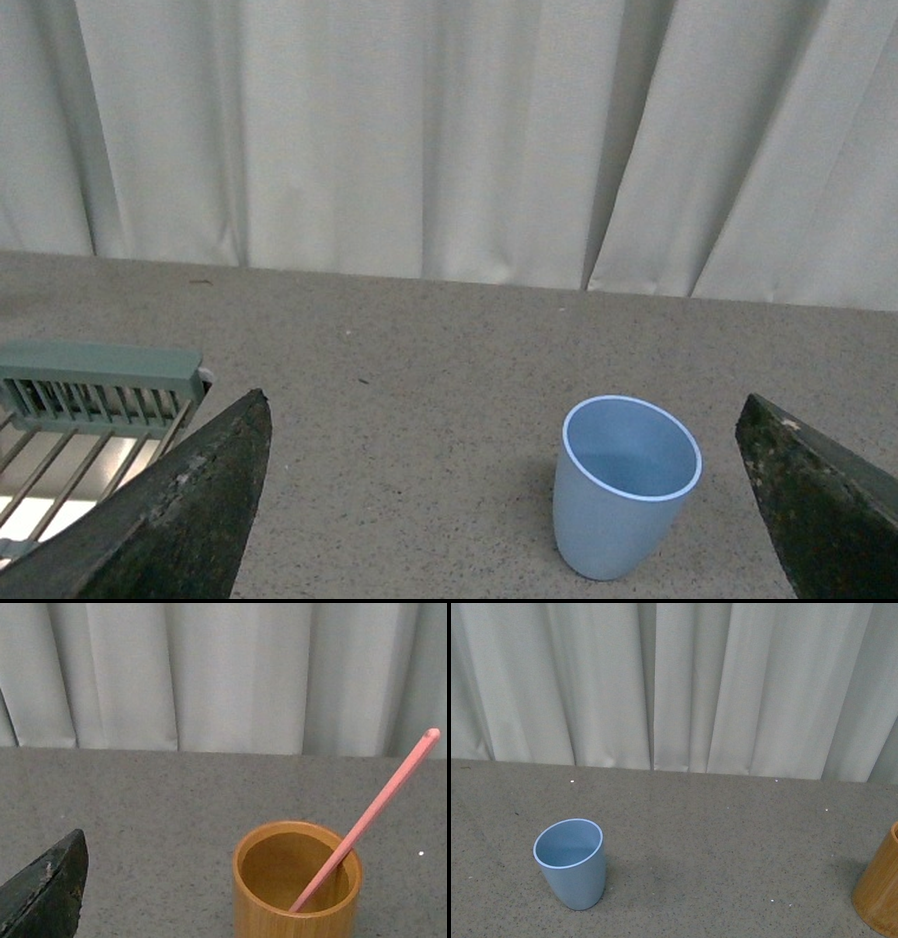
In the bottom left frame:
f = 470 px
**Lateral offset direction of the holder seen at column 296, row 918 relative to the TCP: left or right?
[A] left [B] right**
[B]

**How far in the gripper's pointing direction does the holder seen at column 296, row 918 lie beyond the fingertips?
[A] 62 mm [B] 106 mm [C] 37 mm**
[B]

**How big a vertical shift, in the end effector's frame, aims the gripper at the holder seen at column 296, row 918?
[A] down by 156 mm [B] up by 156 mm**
[A]

